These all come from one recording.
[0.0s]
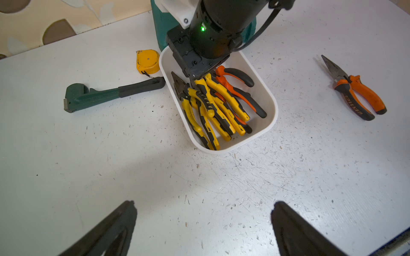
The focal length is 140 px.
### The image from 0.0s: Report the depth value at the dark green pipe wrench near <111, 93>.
Its depth is about 0.328 meters.

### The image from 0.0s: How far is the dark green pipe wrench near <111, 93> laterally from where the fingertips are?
Maybe 0.213 meters left.

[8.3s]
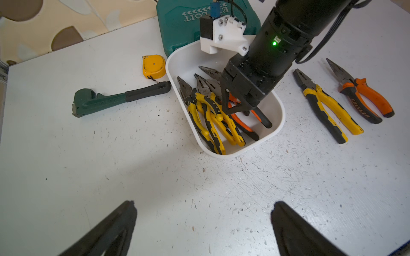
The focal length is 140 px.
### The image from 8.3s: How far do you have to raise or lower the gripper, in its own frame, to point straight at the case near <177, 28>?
0.131 meters up in the wrist view.

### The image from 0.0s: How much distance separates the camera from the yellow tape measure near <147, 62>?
Estimated at 0.348 meters.

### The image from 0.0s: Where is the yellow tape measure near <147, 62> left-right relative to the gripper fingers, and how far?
Something like 0.138 meters left.

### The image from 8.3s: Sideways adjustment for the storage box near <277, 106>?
0.130 meters right to line up with the storage box near <277, 106>.

